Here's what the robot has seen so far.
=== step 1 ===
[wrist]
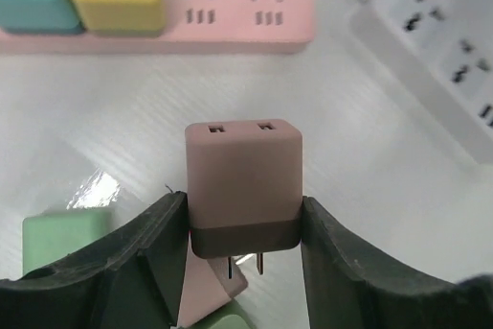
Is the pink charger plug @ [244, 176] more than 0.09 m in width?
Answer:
No.
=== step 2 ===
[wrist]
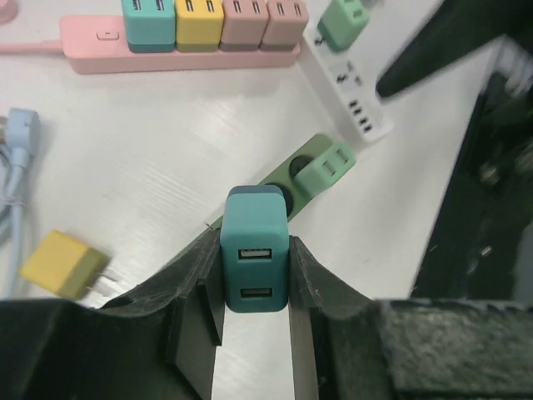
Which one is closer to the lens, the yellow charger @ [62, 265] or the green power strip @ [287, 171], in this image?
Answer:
The yellow charger, by the look of it.
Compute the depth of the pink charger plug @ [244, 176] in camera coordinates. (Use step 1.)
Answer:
0.12 m.
